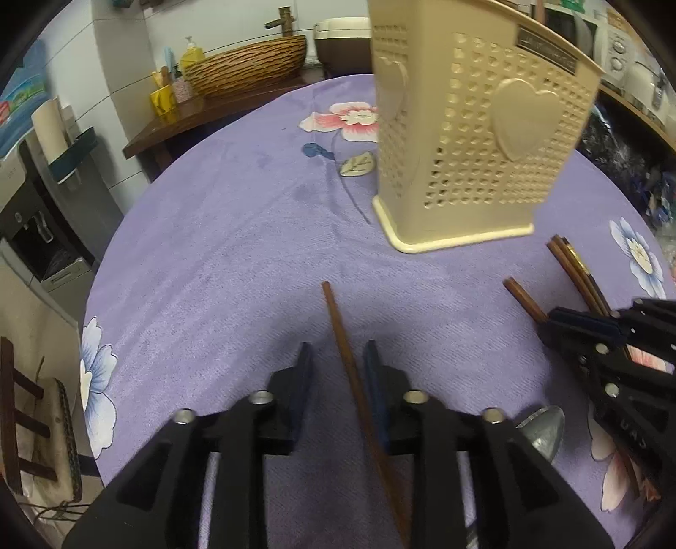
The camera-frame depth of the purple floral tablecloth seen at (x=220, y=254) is 17.1 centimetres.
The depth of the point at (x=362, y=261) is 16.1 centimetres.
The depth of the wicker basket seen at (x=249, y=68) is 45.8 centimetres.
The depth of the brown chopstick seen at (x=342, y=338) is 13.3 centimetres.
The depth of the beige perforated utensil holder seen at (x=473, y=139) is 10.0 centimetres.
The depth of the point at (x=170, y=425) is 6.0 centimetres.
